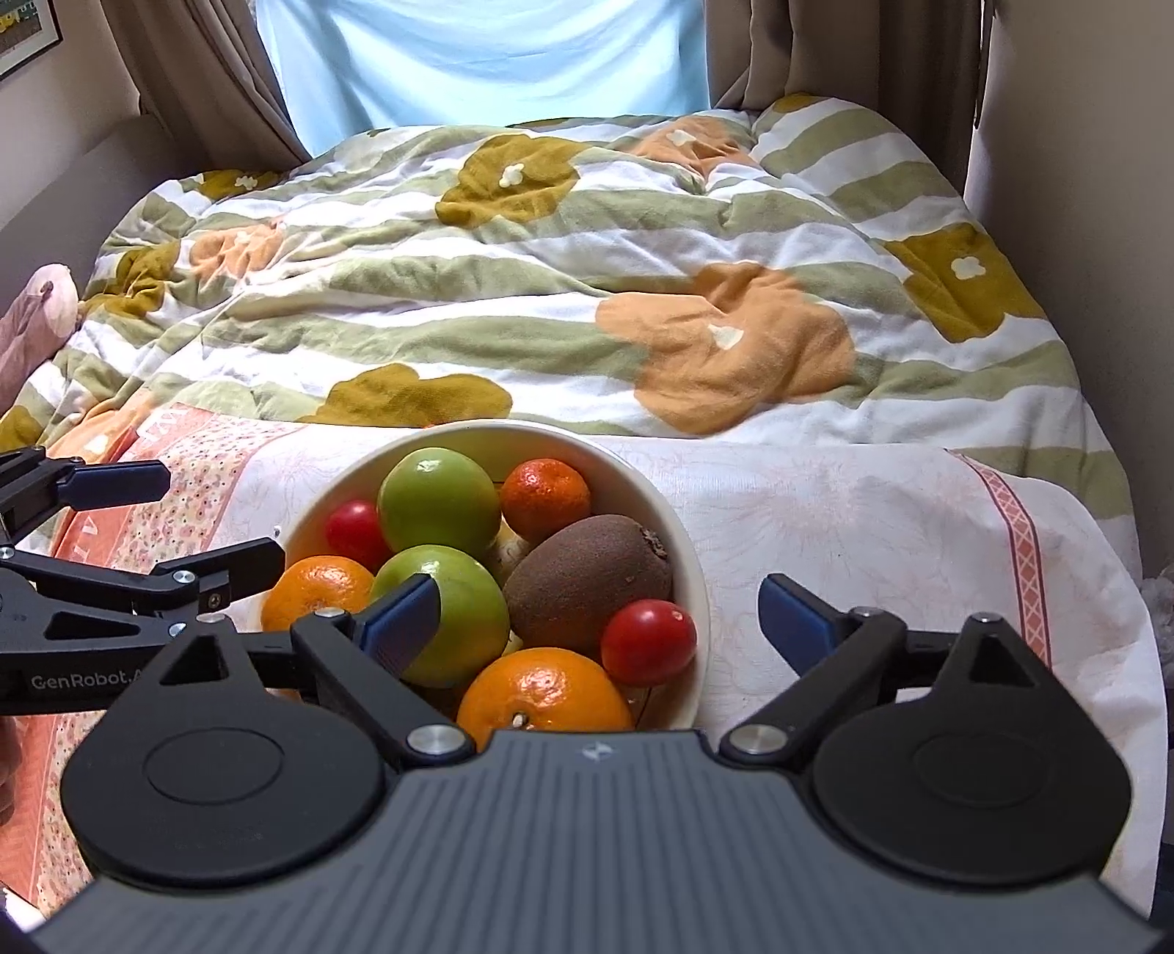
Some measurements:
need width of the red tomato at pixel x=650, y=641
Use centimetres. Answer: about 3.2 centimetres
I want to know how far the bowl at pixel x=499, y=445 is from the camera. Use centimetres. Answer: about 25.6 centimetres
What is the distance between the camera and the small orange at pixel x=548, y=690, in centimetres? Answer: about 16.1 centimetres
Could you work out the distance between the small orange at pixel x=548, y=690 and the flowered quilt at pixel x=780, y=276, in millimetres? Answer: about 580 millimetres
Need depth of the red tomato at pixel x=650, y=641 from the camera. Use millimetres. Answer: about 172 millimetres
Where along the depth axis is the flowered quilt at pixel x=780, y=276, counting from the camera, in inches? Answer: about 23.9 inches
